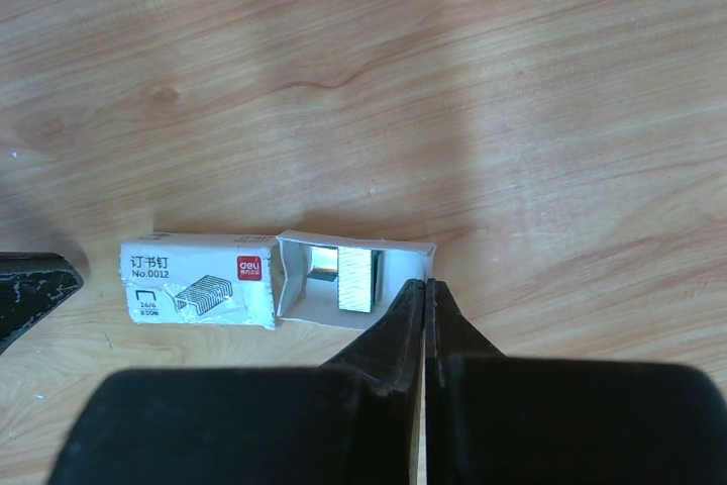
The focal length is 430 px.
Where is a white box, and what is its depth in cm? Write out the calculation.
Pixel: (200, 278)
Opposite edges: (121, 277), (283, 282)
Size in the image = sqrt((283 - 121)**2 + (282 - 277)**2) = 162 px
Physical size ~ 5.6 cm
Distance from the camera = focal length * physical size / size in the image = 430 * 5.6 / 162 = 14.9 cm
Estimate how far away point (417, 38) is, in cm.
14.1
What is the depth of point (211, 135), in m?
0.15
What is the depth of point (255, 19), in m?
0.14
